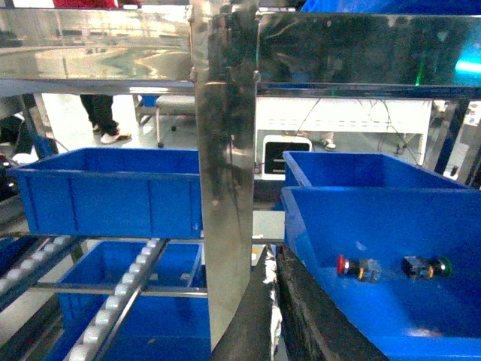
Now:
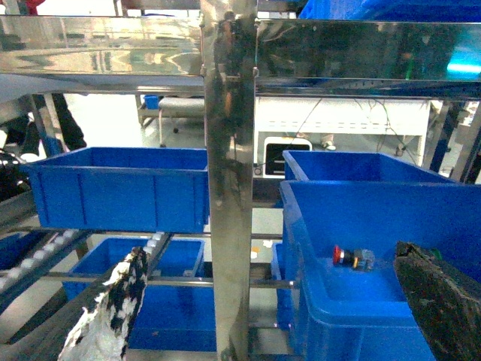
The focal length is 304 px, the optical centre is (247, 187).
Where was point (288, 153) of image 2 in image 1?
[288, 154]
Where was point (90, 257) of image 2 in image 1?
[84, 262]
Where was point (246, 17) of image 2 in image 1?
[246, 10]
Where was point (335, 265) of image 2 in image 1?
[339, 275]
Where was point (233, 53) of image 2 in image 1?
[229, 52]
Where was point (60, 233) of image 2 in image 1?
[51, 239]
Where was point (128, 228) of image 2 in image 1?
[122, 234]
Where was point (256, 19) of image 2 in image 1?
[258, 12]
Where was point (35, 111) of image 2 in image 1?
[25, 111]
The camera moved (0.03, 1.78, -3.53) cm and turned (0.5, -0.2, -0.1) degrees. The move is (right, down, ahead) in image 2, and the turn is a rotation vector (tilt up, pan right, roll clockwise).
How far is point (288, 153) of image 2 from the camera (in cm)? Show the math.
Same point in image 1: (288, 154)
Lens distortion: small
Without the rotation = (288, 154) rotated by (-0.5, 0.2, 0.1) degrees = (289, 157)
Disparity in y = 157 - 153 = 4 px, too small to triangulate
Depth ≈ 103.3 cm
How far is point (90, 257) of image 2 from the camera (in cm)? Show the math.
Same point in image 1: (84, 262)
Lens distortion: small
Without the rotation = (84, 262) rotated by (-0.5, 0.2, 0.1) degrees = (85, 264)
Disparity in y = 264 - 257 = 7 px, too small to triangulate
Depth ≈ 121.6 cm
